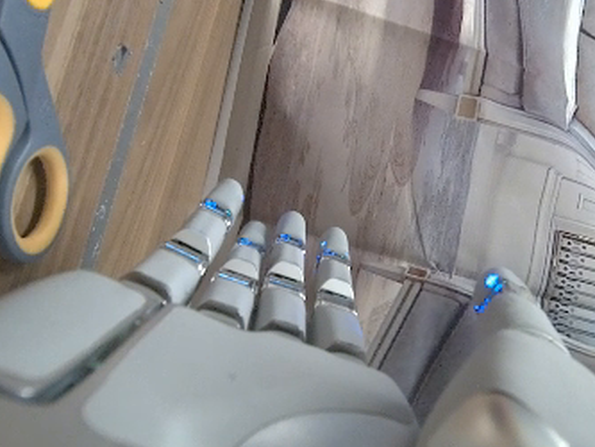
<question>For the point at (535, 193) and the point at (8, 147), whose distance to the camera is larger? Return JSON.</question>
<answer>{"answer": "point at (535, 193)"}</answer>
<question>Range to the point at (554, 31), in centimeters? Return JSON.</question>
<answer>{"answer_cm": 50}</answer>
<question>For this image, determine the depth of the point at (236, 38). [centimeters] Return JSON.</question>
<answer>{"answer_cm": 46}</answer>
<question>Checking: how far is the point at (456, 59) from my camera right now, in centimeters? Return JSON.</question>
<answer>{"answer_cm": 44}</answer>
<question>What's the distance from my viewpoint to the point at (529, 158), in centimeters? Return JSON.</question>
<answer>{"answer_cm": 42}</answer>
